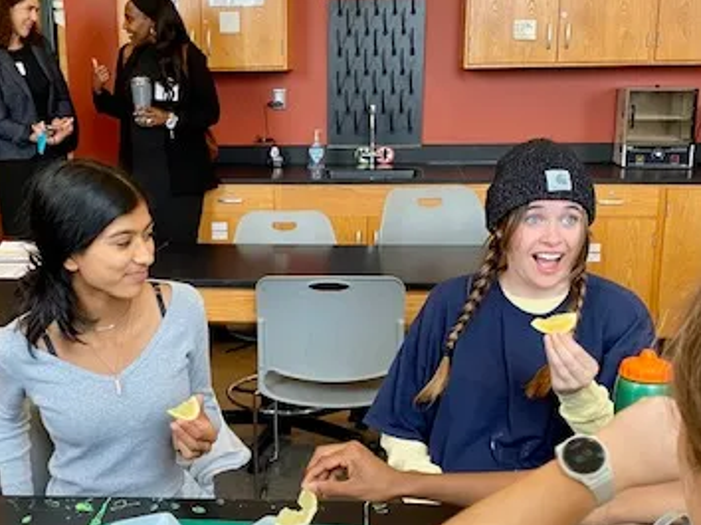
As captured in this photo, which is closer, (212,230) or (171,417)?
(171,417)

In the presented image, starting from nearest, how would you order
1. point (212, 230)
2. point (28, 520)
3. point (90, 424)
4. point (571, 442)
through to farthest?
point (571, 442)
point (28, 520)
point (90, 424)
point (212, 230)

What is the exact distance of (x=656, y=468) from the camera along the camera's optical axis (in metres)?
1.07

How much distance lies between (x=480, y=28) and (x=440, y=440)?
3.38 meters

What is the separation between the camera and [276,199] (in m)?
4.79

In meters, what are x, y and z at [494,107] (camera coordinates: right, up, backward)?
(0.79, 0.85, -5.25)

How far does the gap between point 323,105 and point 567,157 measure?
11.3 ft

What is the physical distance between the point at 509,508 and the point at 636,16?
4243mm

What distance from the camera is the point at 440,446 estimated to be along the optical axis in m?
1.93

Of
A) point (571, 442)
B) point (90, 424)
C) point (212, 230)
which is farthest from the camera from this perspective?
point (212, 230)

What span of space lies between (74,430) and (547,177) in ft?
3.54

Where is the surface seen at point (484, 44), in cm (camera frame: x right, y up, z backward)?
(68, 112, -491)

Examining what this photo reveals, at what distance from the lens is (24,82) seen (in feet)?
15.4

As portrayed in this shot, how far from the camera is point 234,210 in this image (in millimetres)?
4816

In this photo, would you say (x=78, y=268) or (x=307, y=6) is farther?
(x=307, y=6)

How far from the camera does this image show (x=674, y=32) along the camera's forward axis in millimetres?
4810

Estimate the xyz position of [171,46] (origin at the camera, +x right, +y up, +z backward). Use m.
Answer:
(-0.87, 1.05, -4.47)

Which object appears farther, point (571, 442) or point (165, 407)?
point (165, 407)

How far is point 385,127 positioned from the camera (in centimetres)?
527

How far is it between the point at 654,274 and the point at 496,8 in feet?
5.10

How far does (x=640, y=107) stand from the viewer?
496 centimetres

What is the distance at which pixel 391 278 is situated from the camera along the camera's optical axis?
291 centimetres

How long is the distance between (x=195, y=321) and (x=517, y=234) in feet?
2.33
